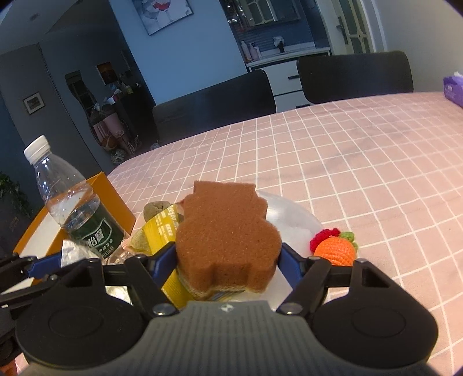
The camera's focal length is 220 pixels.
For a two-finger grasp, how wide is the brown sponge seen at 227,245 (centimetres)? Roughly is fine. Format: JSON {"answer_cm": 7}
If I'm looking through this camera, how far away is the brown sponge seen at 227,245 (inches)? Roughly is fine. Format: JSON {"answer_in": 5}
